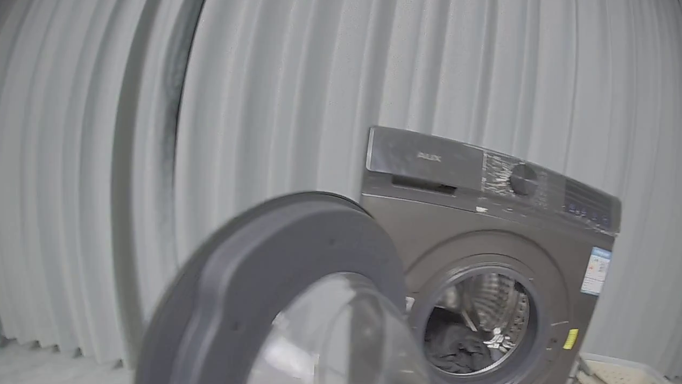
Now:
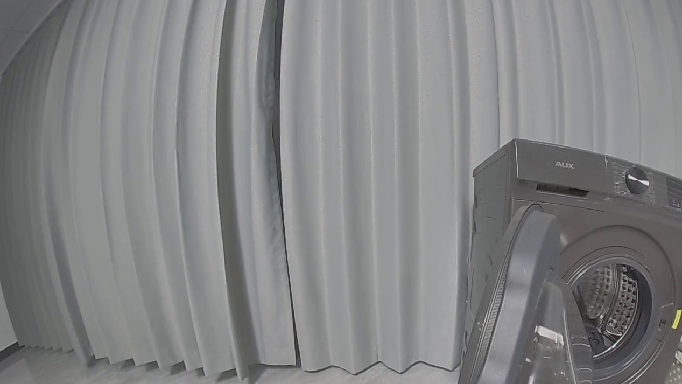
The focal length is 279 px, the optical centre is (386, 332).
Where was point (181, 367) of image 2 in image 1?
[79, 352]
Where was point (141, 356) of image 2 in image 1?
[45, 338]
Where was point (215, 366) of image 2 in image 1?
[107, 354]
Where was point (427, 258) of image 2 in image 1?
hidden
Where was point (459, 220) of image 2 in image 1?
hidden
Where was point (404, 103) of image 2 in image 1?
[309, 90]
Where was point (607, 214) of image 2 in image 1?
[481, 216]
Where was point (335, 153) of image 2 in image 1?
[232, 139]
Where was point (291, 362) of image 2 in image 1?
hidden
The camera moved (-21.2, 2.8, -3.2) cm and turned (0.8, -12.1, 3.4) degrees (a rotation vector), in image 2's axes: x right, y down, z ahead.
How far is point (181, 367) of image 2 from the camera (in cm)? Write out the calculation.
Match in image 1: (79, 352)
Lens distortion: too large to triangulate
Depth by eye ≈ 132.2 cm
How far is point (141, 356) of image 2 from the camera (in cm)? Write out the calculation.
Match in image 1: (45, 338)
Lens distortion: too large to triangulate
Depth by eye ≈ 118.1 cm
